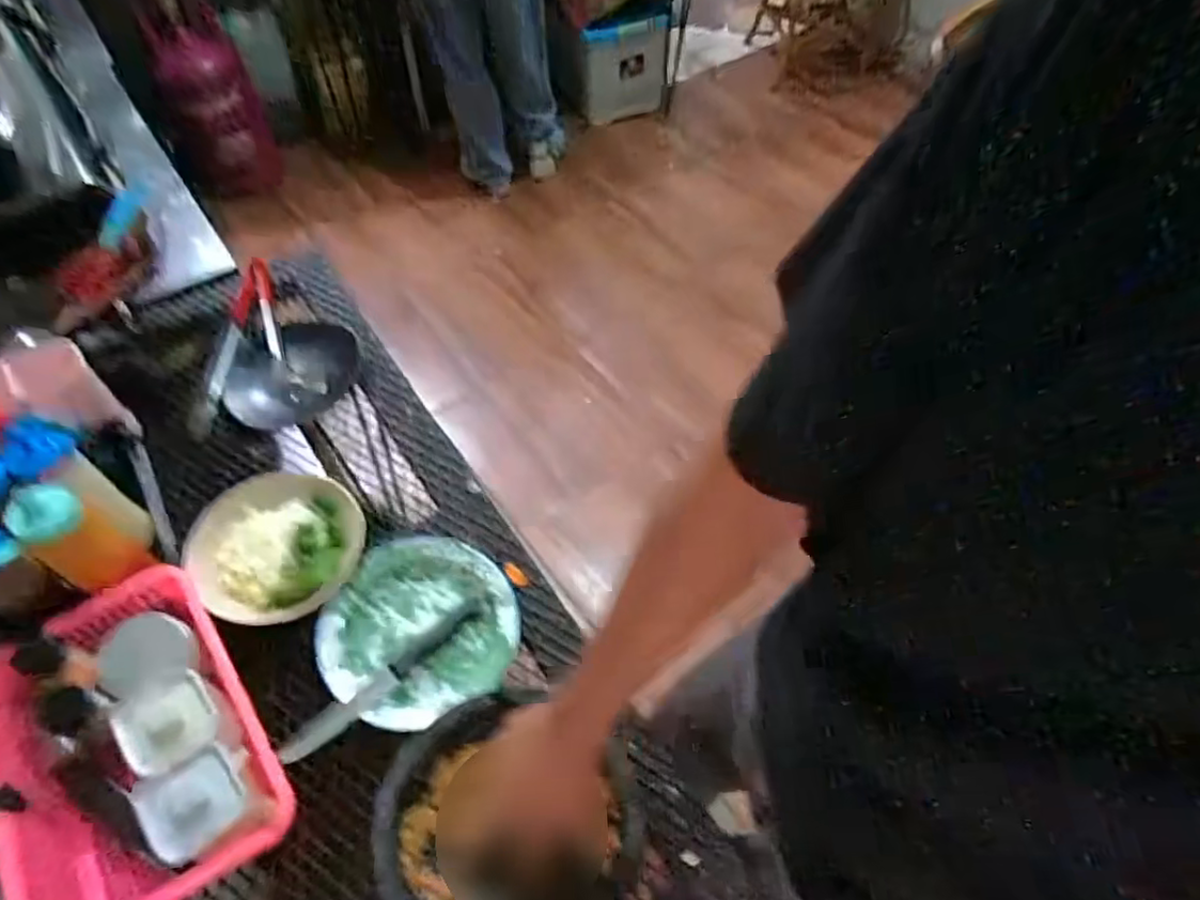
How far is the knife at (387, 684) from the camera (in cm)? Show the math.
Edge pixels: (281, 762), (486, 602)
Physical size across the view ≈ 27.8 cm
Apparent size = √((486 - 281)² + (762 - 602)²) = 260 px
Focal length ≈ 670 px
Distance from the camera = focal length × physical size / apparent size = 670 × 27.8 / 260 = 71.6 cm
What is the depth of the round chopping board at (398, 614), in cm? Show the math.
Edge pixels: (314, 632), (522, 632)
Physical size across the view ≈ 23.1 cm
Apparent size = 522 - 314 = 208 px
Distance from the camera = focal length × physical size / apparent size = 670 × 23.1 / 208 = 74.4 cm
